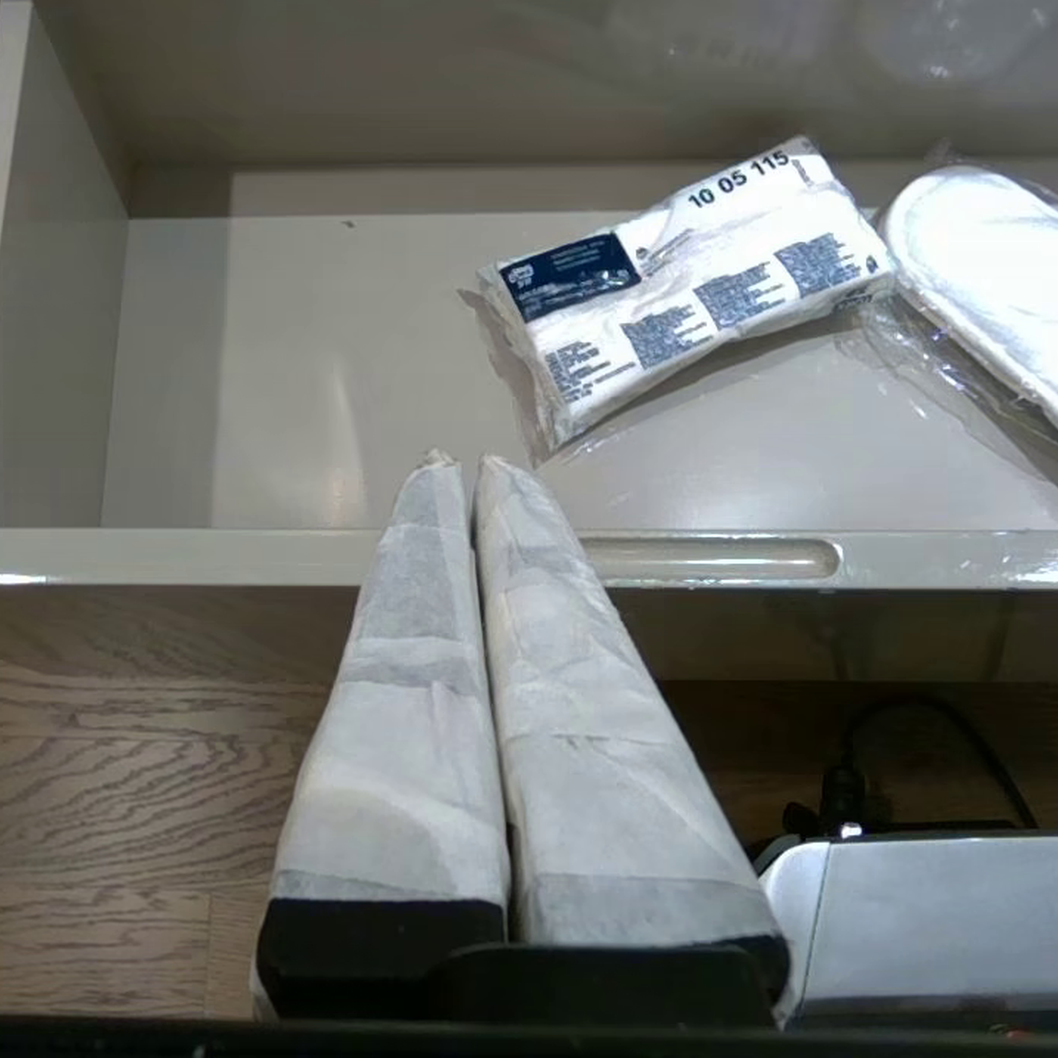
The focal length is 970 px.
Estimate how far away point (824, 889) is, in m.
0.596
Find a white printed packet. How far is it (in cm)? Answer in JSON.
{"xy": [757, 256], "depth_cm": 50.3}
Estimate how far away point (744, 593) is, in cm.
30.7
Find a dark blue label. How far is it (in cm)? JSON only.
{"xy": [561, 278], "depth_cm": 52.3}
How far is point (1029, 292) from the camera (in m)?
0.506
